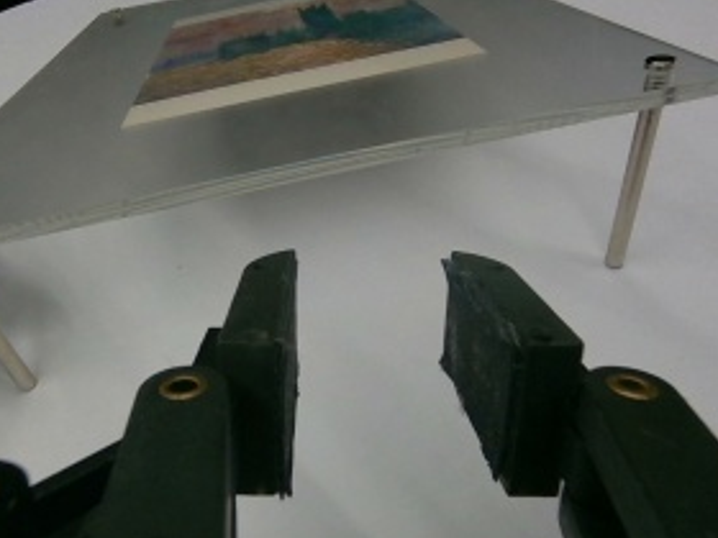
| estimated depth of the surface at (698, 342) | 177 mm. |
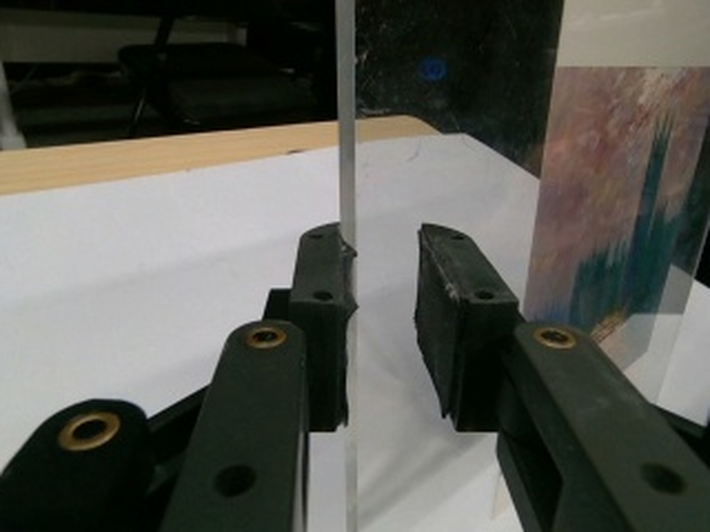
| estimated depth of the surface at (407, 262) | 105 mm. |
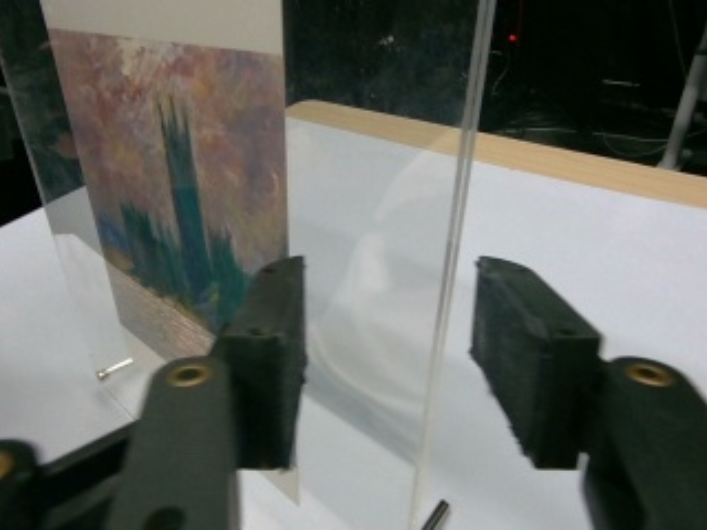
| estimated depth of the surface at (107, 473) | 67 mm. |
